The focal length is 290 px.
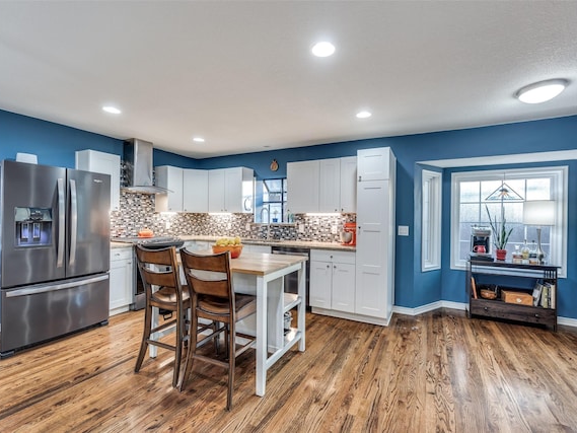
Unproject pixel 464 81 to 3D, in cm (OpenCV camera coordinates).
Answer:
(148, -113, 244)

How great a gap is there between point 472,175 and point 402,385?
3189 millimetres

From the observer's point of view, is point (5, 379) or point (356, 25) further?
point (5, 379)

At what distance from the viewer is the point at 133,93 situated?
9.16 ft

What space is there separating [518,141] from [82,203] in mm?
4986

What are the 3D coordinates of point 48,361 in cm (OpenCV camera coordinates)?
(-215, 130, 266)

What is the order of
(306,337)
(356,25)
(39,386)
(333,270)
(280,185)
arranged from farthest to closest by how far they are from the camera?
(280,185)
(333,270)
(306,337)
(39,386)
(356,25)

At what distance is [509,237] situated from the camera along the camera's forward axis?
159 inches

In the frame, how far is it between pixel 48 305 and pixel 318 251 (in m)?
3.04

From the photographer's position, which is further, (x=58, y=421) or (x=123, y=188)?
(x=123, y=188)

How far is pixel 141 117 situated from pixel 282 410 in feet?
10.9

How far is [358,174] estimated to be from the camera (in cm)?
379

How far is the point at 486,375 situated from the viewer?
2.44 meters

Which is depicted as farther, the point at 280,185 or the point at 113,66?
the point at 280,185

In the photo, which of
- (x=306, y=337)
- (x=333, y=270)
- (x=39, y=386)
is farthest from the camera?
(x=333, y=270)

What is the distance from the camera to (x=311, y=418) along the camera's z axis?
1.94m

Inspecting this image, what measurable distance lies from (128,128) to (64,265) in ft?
6.15

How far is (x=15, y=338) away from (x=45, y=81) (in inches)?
92.3

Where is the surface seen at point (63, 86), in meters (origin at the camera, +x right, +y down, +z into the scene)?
(-2.02, -1.16, 2.66)

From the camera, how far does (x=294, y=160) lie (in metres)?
4.91

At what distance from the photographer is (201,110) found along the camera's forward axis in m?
3.19

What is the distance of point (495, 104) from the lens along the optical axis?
2907 mm

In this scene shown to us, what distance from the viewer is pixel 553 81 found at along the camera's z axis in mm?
2370
